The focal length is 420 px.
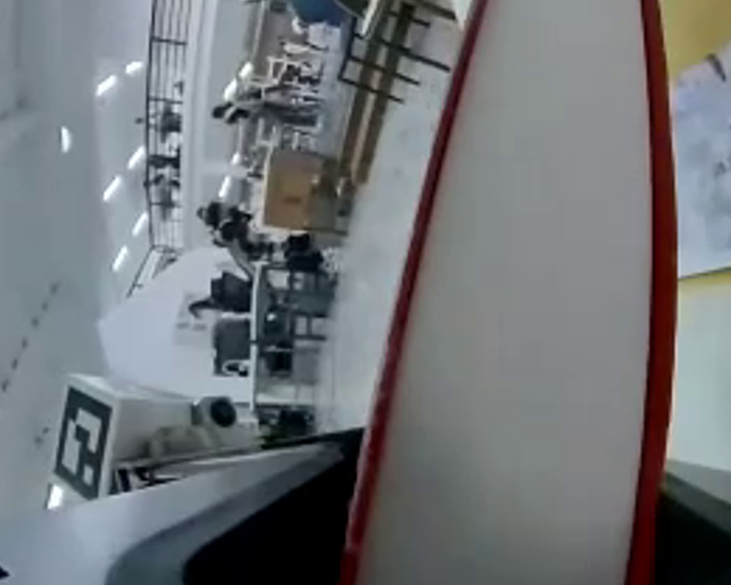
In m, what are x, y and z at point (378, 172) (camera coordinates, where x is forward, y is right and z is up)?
(2.774, 0.067, 0.792)

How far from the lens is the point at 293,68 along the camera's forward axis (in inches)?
137.20

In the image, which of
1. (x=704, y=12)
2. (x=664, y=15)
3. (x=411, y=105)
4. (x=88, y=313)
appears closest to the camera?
(x=704, y=12)

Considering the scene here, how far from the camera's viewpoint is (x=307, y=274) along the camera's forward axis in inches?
162.87

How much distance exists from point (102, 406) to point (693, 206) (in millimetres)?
455

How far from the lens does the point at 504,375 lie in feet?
0.229

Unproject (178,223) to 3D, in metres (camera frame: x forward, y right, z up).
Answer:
(4.455, -1.984, 0.688)

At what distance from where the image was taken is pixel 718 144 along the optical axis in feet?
0.856

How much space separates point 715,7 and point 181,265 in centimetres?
500.0

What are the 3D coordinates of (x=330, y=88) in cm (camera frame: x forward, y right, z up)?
(342.0, -35.4, 171.3)

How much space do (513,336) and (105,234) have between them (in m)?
5.194

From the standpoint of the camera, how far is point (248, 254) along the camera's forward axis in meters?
4.268

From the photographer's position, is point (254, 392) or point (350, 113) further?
point (254, 392)

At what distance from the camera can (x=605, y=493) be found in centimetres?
6.3

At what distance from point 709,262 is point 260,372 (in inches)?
192.44

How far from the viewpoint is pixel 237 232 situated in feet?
13.690

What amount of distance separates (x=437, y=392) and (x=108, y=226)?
5.165 metres

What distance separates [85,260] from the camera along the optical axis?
4.295 m

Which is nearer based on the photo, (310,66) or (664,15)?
(664,15)

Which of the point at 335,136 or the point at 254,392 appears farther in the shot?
the point at 254,392

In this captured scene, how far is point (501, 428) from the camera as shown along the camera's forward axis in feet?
0.226

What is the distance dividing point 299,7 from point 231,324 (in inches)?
133.63

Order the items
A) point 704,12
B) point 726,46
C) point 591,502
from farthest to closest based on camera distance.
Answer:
point 704,12, point 726,46, point 591,502
